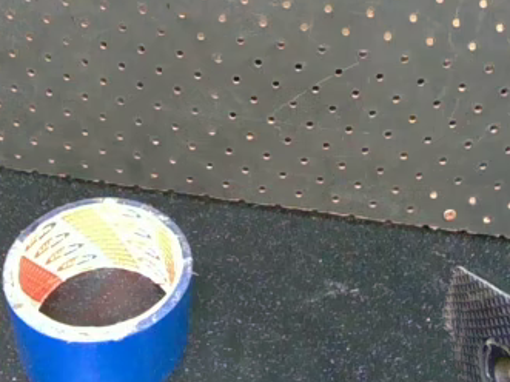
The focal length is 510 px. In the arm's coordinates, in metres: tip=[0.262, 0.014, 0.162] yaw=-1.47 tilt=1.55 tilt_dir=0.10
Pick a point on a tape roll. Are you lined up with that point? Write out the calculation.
Tape roll: at (97, 234)
Where the gripper would land if lowered vertically: below the image
Gap right in the image ≈ -0.065 m
Gap up in the image ≈ 0.149 m
Image right, in the arm's axes = (cos(yaw), sin(yaw)) = (cos(-1.47), sin(-1.47)) = (0.101, -0.995)
Image up, in the arm's axes = (-sin(yaw), cos(yaw)) = (0.995, 0.101)
Move = gap right × image right + gap up × image up = -0.065 × (0.101, -0.995) + 0.149 × (0.995, 0.101) = (0.142, 0.080) m
Goal = tip + move = (0.262, 0.014) + (0.142, 0.080) = (0.404, 0.094) m
Distance to move = √(0.142² + 0.080²) = 0.163 m
Lined up (within 0.02 m)? 0.163 ≥ 0.02, so no
